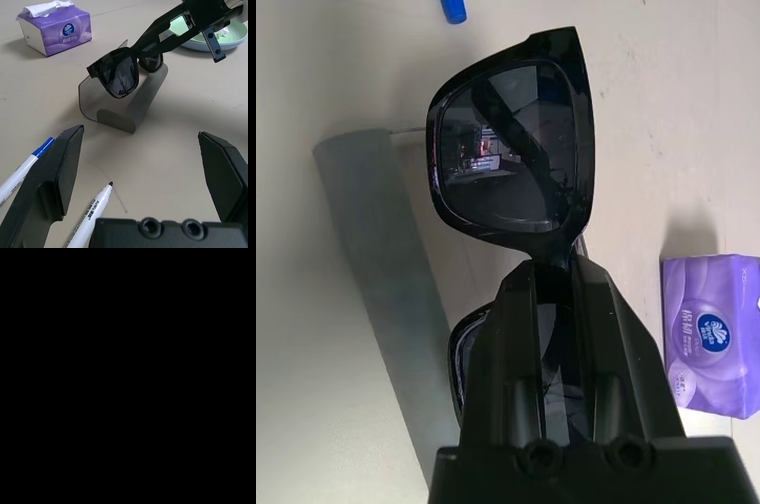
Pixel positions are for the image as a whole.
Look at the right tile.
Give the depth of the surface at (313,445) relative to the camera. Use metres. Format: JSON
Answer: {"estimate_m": 0.158}
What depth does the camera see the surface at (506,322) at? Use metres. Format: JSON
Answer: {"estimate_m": 0.100}
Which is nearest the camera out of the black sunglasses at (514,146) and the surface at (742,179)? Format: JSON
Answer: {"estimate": "black sunglasses at (514,146)"}
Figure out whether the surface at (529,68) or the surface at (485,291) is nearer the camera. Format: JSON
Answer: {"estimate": "surface at (529,68)"}
